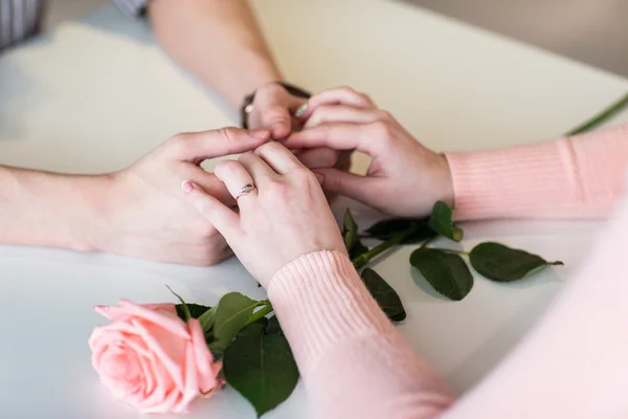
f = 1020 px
[request] Ignore everything else; how wide is the pink rose? No need to be exact. Write numbers in words.
[reply] eight centimetres
[request] Estimate how far from the lens the pink rose is. No need to be exact. Write numbers in words.
[reply] fifty-nine centimetres
[request] how long is the green leaf at (505, 262)
No need to be exact. Write numbers in words.
[reply] seven centimetres
[request] what depth is the green leaf at (505, 262) at
No need to be exact. Write numbers in words.
[reply] seventy-three centimetres
